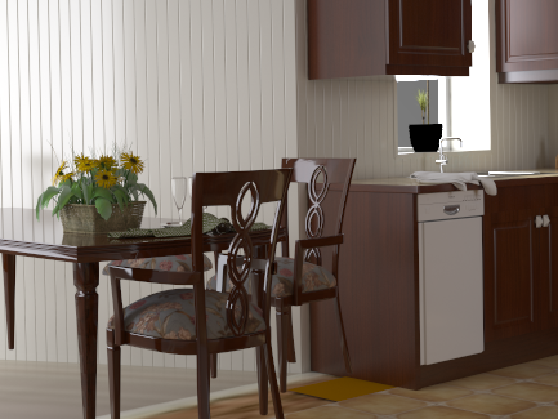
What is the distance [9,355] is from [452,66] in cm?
242

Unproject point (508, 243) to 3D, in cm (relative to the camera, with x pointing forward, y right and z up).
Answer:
(498, 98, -14)

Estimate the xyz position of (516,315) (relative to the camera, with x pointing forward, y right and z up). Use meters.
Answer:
(5.03, 1.02, -0.45)

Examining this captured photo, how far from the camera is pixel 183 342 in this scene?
2919mm

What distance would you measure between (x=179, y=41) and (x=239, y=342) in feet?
7.58

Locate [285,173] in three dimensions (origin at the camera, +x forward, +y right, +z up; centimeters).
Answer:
(301, 2, 10)

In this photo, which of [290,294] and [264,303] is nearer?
[264,303]

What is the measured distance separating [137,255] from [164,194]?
2131mm

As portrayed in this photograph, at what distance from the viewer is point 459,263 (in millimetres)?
4736

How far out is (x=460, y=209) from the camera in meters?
4.74

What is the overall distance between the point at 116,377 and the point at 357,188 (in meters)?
1.87

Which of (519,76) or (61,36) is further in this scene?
(519,76)

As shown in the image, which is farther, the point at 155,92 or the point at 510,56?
the point at 510,56

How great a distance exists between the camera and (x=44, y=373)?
4999 millimetres

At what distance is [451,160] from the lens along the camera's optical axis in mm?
5636

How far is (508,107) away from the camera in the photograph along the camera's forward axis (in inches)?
234

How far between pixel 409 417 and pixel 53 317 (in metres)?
1.86

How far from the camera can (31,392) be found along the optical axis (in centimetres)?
463

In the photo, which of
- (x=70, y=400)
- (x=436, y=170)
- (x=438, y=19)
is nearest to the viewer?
(x=70, y=400)

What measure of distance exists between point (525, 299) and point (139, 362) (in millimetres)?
1724

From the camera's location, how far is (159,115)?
5.04 metres

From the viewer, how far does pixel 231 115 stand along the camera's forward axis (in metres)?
4.96

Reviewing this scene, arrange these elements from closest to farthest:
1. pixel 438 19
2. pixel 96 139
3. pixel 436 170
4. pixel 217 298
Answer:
1. pixel 217 298
2. pixel 438 19
3. pixel 96 139
4. pixel 436 170
